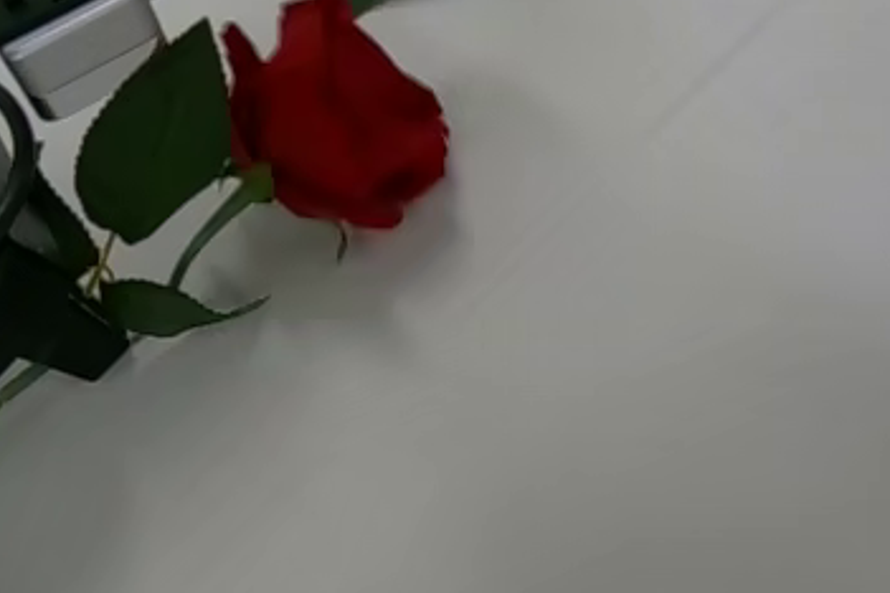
Question: If every pixel's y is replaced by the image height minus y, which side of the rose at (330, 120) does the broad serrated leaf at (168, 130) land on, left or right?
Answer: left

Question: Reading this image like a line of English text, which would you reach first, the rose at (330, 120) or the broad serrated leaf?
Answer: the broad serrated leaf

